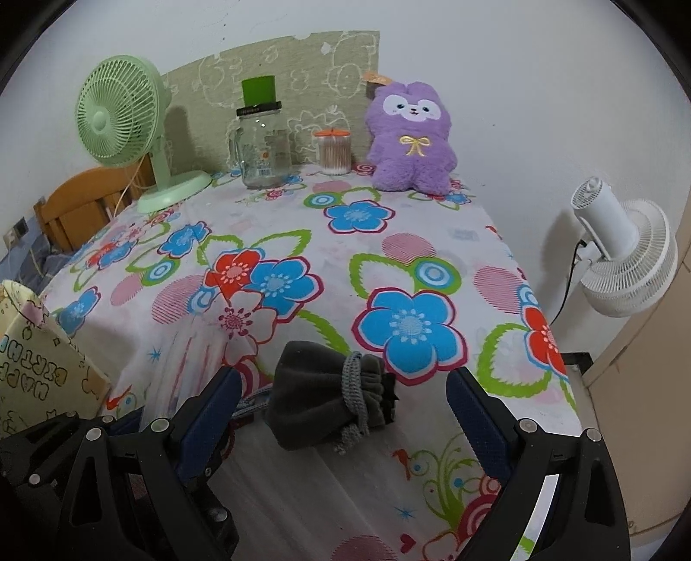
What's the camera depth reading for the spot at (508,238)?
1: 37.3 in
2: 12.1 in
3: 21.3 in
3
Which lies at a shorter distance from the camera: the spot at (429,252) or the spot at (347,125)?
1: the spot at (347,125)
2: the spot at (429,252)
2
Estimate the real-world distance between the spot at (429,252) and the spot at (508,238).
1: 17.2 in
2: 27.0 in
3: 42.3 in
1
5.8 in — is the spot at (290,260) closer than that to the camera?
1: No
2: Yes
1
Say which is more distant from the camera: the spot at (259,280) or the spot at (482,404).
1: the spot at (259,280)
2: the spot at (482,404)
1
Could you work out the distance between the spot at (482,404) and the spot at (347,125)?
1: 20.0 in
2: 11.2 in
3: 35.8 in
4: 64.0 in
1
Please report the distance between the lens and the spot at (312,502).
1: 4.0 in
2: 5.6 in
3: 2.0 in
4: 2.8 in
1
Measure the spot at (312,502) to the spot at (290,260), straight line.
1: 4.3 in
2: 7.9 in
2
